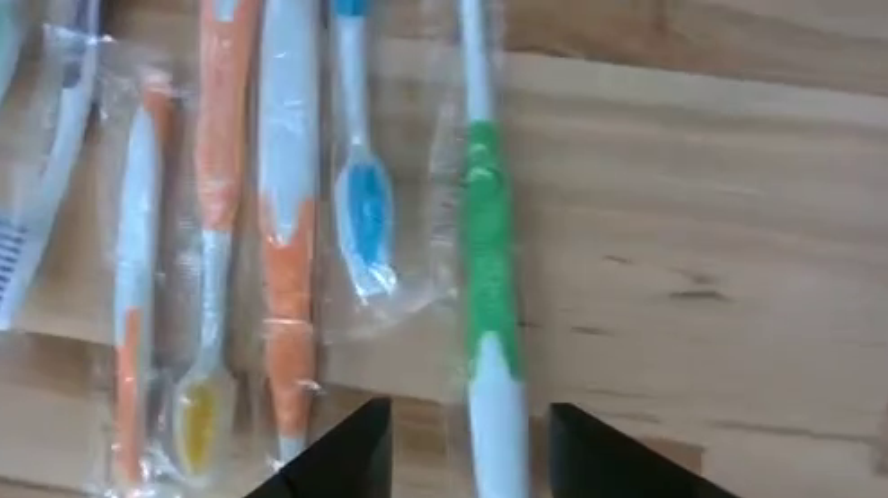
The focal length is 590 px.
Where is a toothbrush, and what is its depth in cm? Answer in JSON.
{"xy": [290, 69], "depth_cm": 13.9}
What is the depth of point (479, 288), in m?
0.14
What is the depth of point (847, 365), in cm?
13.9
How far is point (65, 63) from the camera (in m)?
0.15
